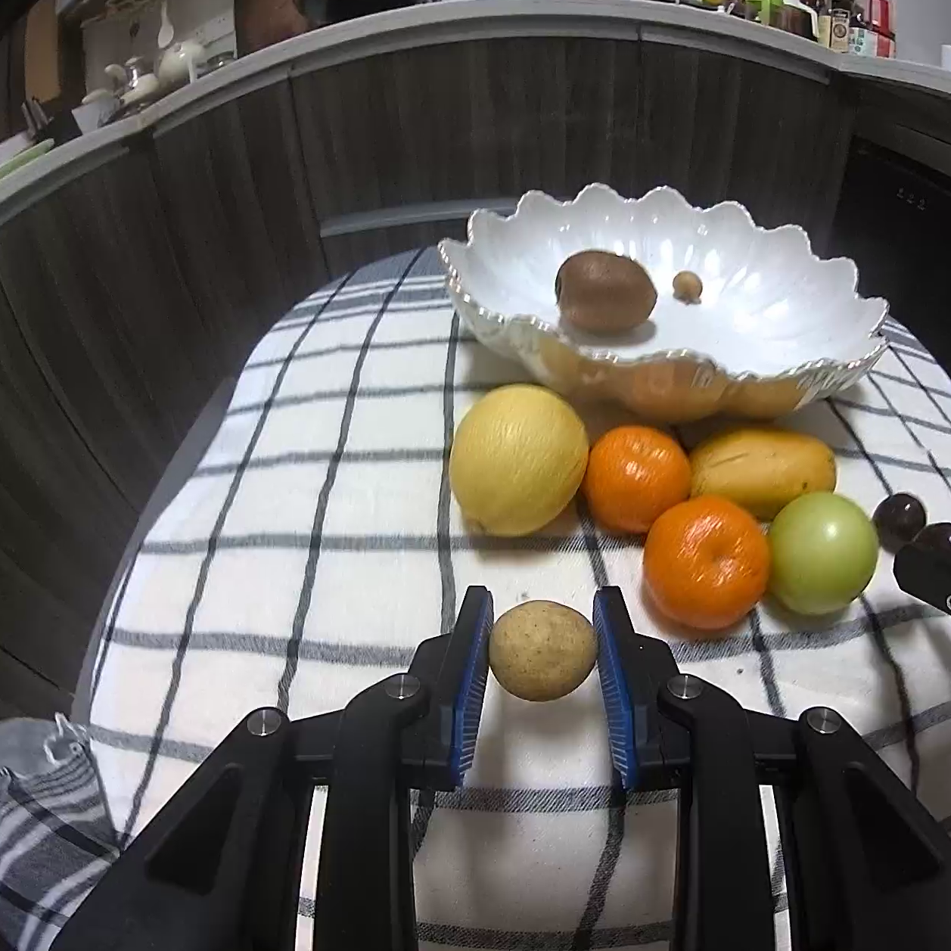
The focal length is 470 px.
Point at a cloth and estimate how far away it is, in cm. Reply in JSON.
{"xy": [293, 576], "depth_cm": 18.1}
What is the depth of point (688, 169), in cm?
65.9
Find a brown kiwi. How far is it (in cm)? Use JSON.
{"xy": [604, 293], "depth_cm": 25.8}
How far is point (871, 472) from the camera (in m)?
0.22
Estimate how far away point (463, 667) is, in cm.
8.4
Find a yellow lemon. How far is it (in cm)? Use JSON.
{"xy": [520, 450], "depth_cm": 16.9}
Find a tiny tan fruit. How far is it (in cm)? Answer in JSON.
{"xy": [541, 645], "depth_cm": 10.1}
